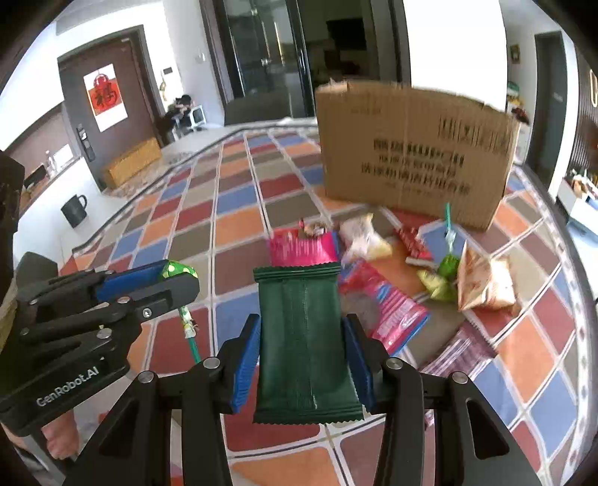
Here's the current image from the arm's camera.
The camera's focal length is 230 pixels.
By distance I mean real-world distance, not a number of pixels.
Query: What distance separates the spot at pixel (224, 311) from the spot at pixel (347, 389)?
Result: 5.9 inches
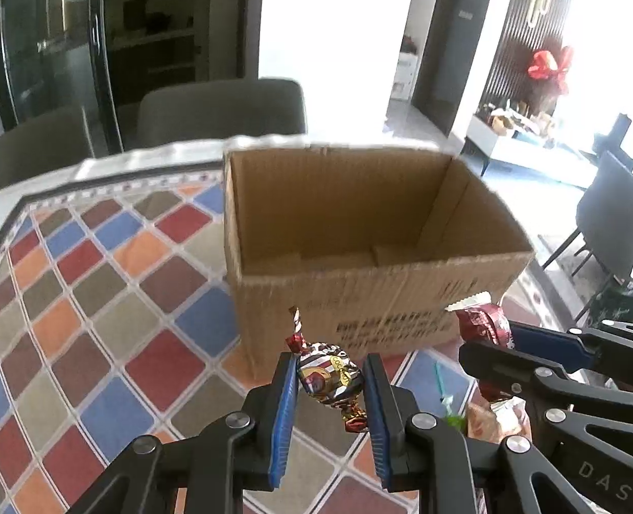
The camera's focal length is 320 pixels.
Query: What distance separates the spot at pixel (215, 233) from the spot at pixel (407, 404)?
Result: 14.3 inches
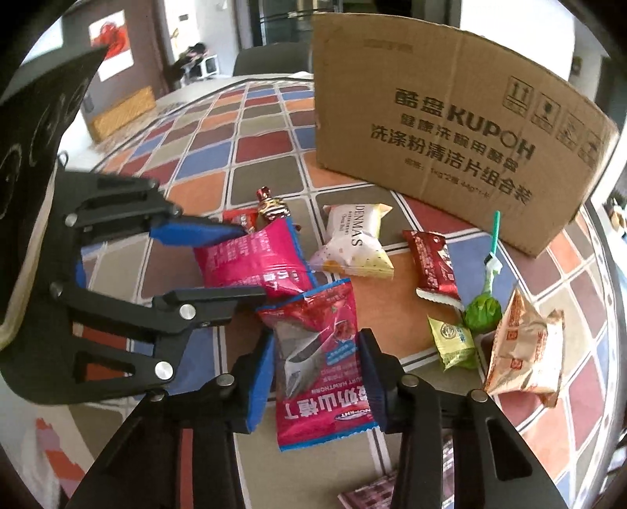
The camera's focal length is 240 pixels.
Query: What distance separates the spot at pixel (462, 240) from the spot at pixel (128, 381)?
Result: 8.6 inches
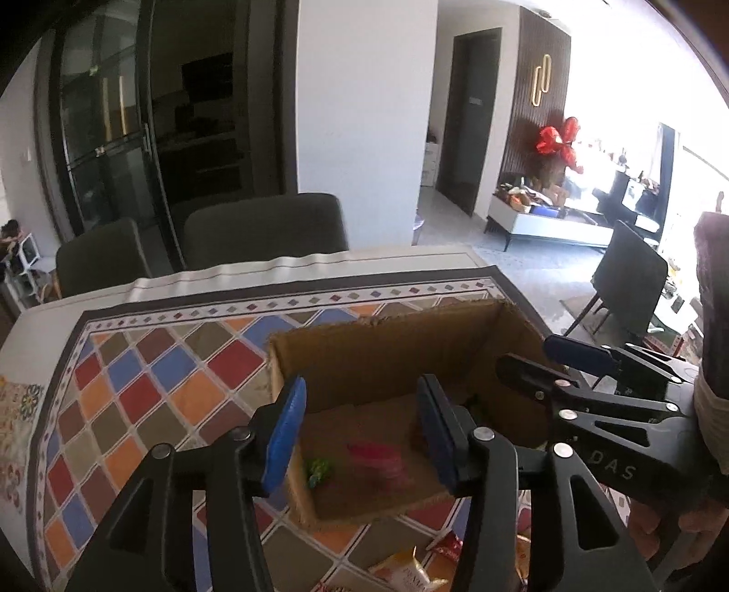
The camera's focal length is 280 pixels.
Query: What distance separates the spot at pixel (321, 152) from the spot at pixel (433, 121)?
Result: 107.8 inches
